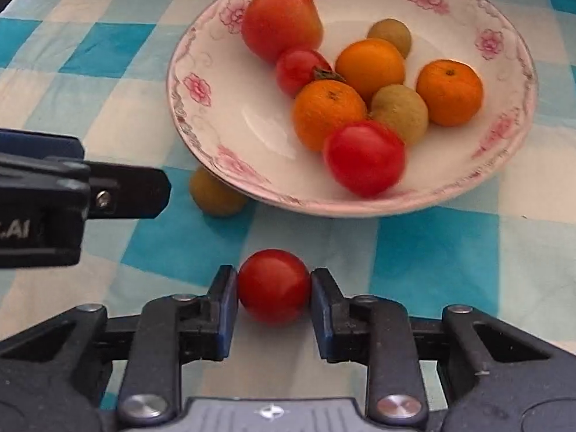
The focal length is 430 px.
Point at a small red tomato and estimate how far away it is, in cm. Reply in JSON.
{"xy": [273, 285], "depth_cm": 13.3}
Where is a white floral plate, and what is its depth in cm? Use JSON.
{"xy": [221, 128], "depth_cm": 20.7}
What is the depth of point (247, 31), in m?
0.22
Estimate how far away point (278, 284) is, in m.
0.13
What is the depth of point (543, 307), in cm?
14.6
